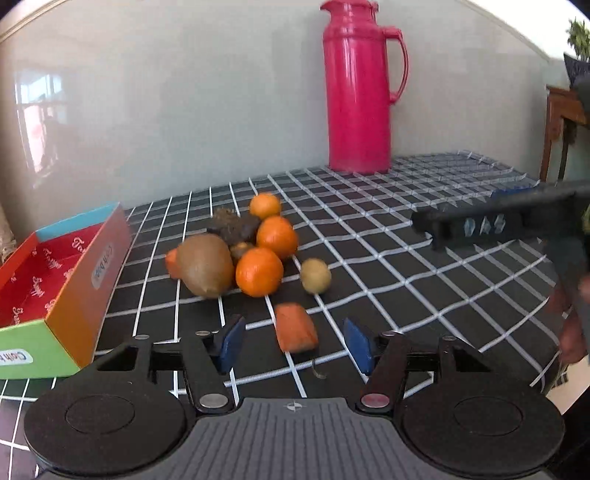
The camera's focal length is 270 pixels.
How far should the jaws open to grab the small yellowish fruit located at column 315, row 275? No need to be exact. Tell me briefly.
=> I'd estimate 1 in.
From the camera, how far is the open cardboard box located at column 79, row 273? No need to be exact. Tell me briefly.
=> Approximately 7 in.
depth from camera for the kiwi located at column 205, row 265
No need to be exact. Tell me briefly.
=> Maybe 8 in.
